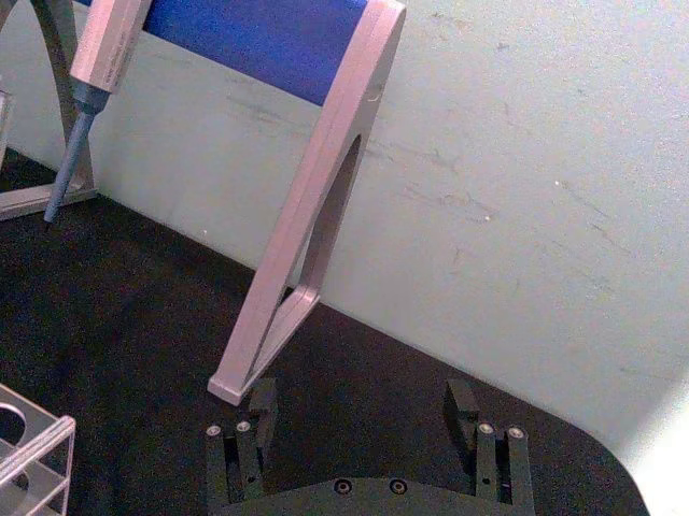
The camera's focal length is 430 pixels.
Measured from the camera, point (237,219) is 45.7cm away.
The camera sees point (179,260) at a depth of 42.7cm.
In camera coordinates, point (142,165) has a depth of 46.4cm.
